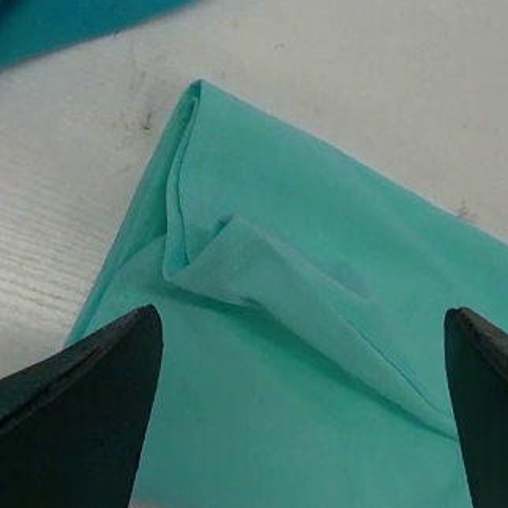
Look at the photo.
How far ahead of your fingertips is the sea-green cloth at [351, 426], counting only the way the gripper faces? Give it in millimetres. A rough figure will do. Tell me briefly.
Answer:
Approx. 49 millimetres.
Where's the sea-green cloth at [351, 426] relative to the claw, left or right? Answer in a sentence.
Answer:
Pretty sure it's right.
